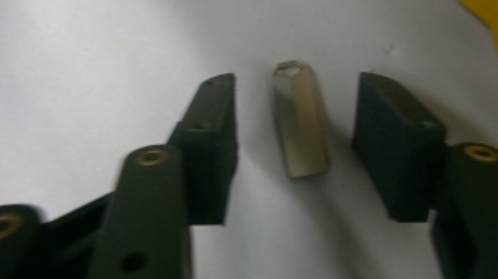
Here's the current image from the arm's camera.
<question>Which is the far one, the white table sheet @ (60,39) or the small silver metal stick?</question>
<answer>white table sheet</answer>
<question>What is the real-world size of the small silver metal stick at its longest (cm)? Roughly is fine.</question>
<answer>4</answer>
